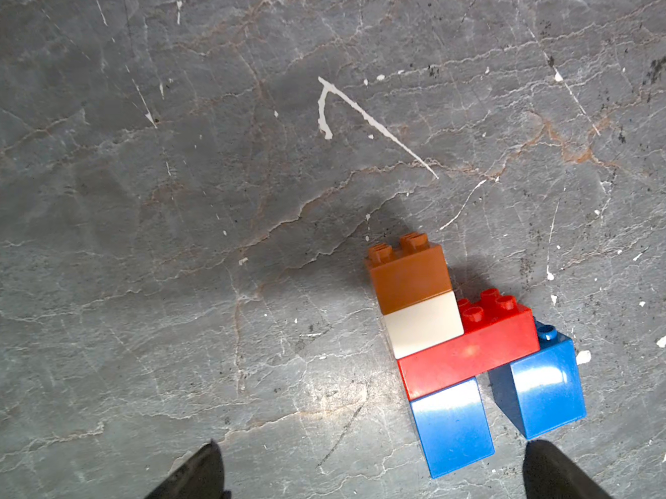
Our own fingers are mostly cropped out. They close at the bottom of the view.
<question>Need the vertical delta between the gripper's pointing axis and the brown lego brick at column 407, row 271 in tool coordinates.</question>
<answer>2.8 cm up</answer>
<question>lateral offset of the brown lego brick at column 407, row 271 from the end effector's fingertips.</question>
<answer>1.2 cm to the right</answer>
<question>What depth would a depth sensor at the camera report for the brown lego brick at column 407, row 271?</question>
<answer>13.7 cm</answer>
